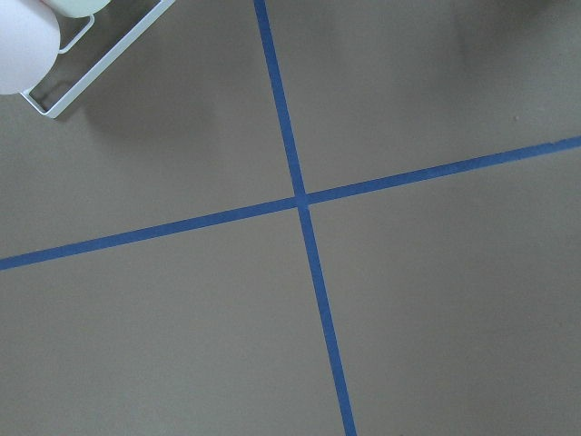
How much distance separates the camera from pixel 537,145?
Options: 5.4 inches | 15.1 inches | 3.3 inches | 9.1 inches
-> 15.1 inches
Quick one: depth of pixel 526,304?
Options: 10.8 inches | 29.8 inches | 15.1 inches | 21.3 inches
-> 15.1 inches
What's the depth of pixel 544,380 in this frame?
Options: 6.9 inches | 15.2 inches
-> 15.2 inches
